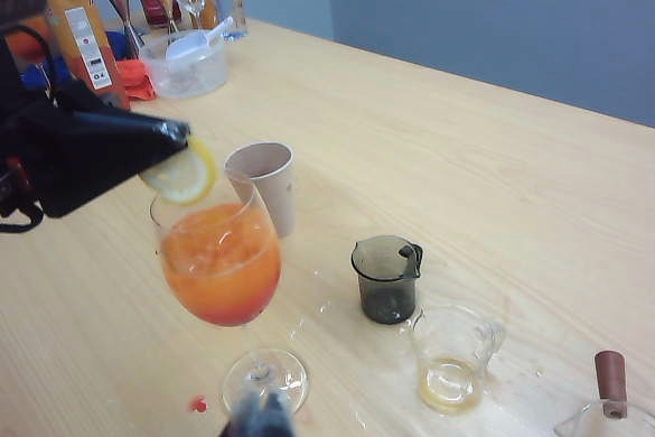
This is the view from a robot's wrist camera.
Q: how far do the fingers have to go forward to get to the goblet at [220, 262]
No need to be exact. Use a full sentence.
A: The fingertips would draw level with the goblet at [220, 262] after a forward move of 7 inches.
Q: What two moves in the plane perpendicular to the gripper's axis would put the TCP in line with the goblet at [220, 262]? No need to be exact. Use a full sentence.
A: Aligning the claw with the goblet at [220, 262] in the gripper's own frame takes 2 inches to the left and 4 inches down.
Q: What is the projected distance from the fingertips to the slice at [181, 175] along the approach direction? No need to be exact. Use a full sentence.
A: The remaining forward travel before the fingers are even with the slice at [181, 175] is 8 inches.
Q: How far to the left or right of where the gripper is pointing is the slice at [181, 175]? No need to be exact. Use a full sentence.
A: The sideways correction needed to align the end effector with the slice at [181, 175] is 3 inches to the left.
